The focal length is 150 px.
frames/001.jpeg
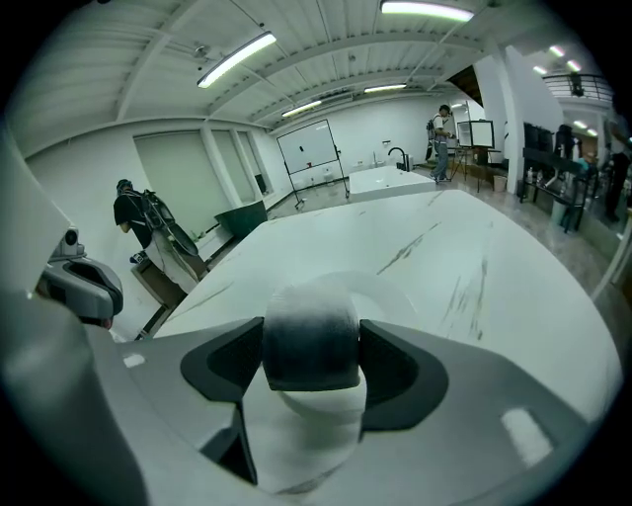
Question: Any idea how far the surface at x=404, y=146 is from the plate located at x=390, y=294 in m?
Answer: 6.24

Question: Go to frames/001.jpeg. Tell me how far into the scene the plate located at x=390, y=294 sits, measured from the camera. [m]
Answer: 0.16

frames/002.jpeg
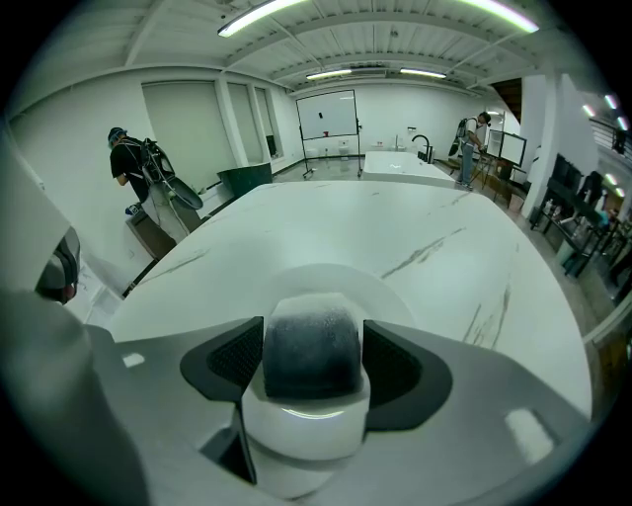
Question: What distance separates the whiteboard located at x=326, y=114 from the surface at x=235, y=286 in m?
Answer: 3.64

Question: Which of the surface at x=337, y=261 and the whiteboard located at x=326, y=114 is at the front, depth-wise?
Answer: surface at x=337, y=261

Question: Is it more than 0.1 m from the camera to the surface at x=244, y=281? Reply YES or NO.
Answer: YES

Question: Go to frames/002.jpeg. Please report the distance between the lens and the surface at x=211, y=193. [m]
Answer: 2.43

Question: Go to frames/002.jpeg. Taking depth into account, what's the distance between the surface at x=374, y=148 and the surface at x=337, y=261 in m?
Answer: 5.66

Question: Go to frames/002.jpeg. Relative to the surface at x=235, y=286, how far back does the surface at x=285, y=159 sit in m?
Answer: 4.23

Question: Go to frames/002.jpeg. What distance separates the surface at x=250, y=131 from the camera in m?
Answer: 3.08

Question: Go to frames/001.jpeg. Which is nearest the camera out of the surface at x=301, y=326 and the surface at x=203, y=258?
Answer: surface at x=301, y=326

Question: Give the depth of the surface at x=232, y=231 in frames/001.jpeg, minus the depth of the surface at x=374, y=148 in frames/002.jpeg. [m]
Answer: -1.41

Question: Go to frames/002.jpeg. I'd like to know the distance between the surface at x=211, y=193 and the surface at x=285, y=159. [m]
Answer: 2.89

